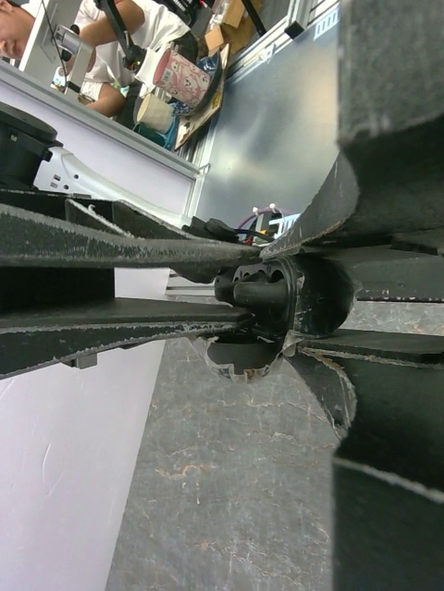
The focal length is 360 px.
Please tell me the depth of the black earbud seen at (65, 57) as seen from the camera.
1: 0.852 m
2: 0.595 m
1
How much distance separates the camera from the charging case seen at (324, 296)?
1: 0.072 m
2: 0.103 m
2
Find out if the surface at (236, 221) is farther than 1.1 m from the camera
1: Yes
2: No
2
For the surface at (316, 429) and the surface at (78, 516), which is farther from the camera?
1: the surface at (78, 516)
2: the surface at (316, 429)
1
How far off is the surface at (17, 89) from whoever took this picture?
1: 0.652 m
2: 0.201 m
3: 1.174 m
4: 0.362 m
1
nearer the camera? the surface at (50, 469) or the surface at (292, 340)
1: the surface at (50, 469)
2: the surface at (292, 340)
2
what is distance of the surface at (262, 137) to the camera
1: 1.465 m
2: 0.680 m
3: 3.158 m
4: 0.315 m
2
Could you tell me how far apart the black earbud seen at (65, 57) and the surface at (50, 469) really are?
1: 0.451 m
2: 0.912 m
2
